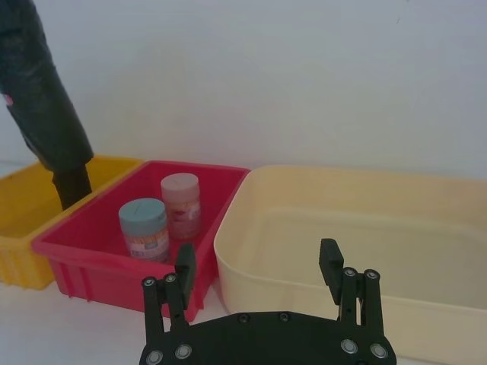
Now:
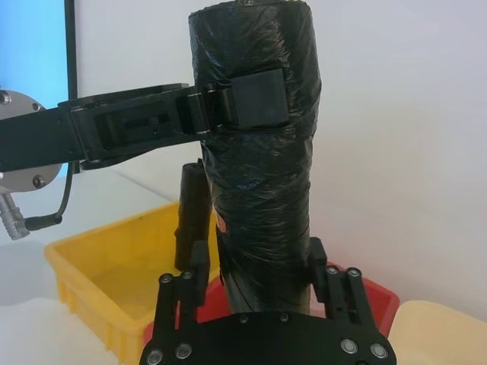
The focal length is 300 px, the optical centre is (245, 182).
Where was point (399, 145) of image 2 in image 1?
[225, 52]
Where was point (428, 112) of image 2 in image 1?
[237, 19]
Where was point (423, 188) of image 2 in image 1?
[252, 84]
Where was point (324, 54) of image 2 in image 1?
out of view
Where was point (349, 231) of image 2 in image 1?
[212, 138]
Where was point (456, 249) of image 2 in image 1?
[287, 125]
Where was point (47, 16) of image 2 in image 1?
out of view
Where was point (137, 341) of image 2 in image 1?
[30, 254]
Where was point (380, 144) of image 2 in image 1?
[212, 55]
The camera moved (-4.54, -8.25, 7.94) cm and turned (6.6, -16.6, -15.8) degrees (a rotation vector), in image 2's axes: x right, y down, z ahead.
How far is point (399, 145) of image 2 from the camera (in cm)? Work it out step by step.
Match in image 1: (225, 52)
Lens distortion: small
Corrected for the turn = (225, 52) rotated by (-6.6, 16.6, 15.8) degrees = (343, 98)
Disparity in x = 343 − 399 = -56 px
Pixels from centre = 343 − 245 = 98 px
Depth = (focal length × move right − pixels from centre × move ahead) ÷ disparity = (300 × (-4.54) − 98 × 7.94) ÷ (-56) = (-1362 − 778.12) ÷ (-56) = -2140.12 ÷ (-56) = 38.2 cm
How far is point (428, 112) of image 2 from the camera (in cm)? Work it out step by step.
Match in image 1: (237, 19)
Lens distortion: small
Corrected for the turn = (237, 19) rotated by (-6.6, 16.6, 15.8) degrees = (364, 69)
Disparity in x = 364 − 428 = -64 px
Pixels from centre = 364 − 245 = 119 px
Depth = (focal length × move right − pixels from centre × move ahead) ÷ disparity = (300 × (-4.54) − 119 × 7.94) ÷ (-64) = (-1362 − 944.86) ÷ (-64) = -2306.86 ÷ (-64) = 36.0 cm
